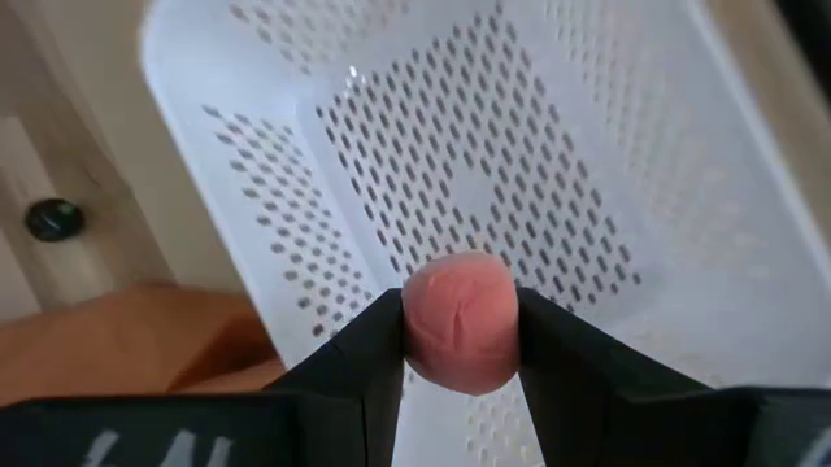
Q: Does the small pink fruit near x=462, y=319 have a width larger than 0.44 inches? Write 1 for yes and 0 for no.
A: 1
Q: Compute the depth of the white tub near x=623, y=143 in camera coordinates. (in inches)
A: 7.2 inches
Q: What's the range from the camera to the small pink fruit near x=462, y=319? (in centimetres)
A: 8.7 centimetres
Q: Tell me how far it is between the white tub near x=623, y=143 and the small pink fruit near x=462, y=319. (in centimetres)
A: 13.6 centimetres
